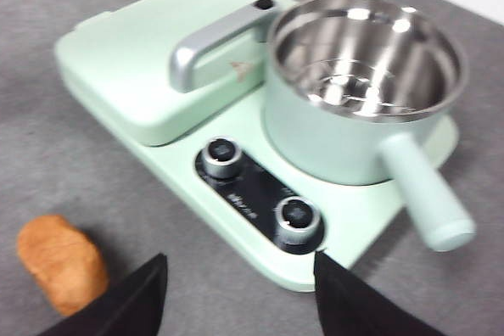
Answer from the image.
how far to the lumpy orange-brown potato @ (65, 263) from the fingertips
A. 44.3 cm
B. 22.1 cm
B.
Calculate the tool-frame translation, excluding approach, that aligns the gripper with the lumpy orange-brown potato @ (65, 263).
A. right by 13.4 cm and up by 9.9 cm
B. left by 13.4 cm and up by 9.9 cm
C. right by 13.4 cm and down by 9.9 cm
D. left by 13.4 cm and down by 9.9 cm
D.
